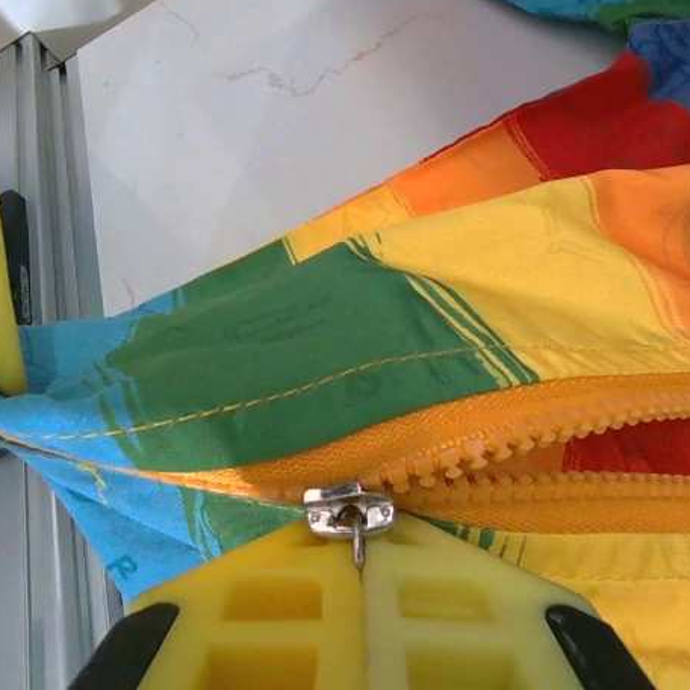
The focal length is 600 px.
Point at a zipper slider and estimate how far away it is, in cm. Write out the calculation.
Position in the image: (345, 506)
Edge pixels: (313, 488), (373, 532)
Size in the image = sqrt((373 - 313)**2 + (532 - 488)**2) = 74 px
Physical size ~ 1.1 cm
Depth = focal length * physical size / size in the image = 600 * 1.1 / 74 = 8.9 cm
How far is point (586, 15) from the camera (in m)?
0.275
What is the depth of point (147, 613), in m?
0.062
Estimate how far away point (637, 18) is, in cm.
25.1
